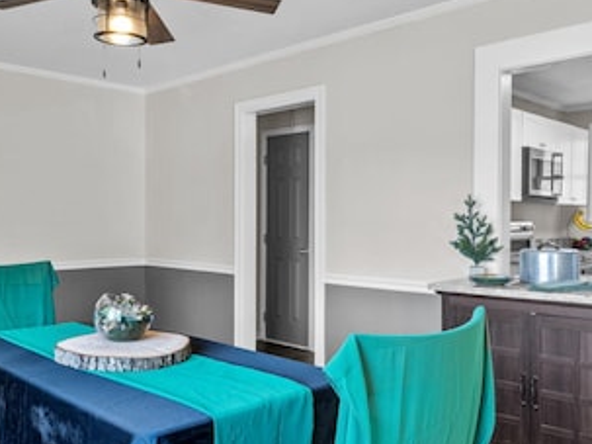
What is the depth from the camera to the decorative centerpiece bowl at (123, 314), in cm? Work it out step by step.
Edges: (93, 317), (153, 317)
Real size across the line of sight ~ 21.2 cm
Size in the image = 153 - 93 = 60 px
Focal length ~ 620 px
Depth = focal length * real size / size in the image = 620 * 21.2 / 60 = 219.1 cm
